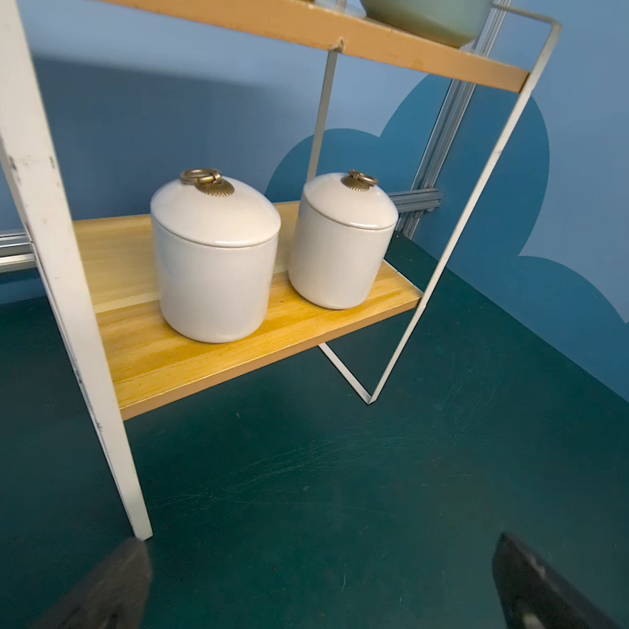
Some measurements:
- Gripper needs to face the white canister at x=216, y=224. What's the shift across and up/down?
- left by 5.5 centimetres / up by 5.6 centimetres
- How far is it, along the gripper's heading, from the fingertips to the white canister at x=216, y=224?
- approximately 13.1 centimetres
